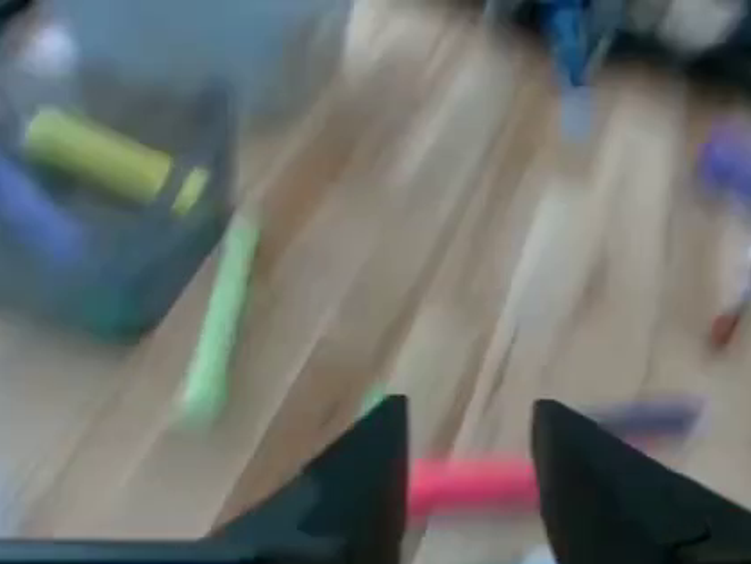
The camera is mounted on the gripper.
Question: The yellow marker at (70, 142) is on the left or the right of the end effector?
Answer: Left.

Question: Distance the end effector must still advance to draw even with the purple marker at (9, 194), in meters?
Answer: 0.218 m.

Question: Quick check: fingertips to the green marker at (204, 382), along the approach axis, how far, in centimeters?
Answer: 15.1 cm.

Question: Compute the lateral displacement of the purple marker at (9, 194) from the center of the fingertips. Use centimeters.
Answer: Left: 23.8 cm.

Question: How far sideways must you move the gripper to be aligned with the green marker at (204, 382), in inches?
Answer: Left: 4.6 in.

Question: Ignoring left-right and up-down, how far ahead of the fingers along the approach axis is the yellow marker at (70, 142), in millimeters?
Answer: 260 mm.

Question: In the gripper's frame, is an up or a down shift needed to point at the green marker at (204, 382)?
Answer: Down.

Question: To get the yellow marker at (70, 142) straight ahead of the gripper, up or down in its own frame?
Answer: Up.

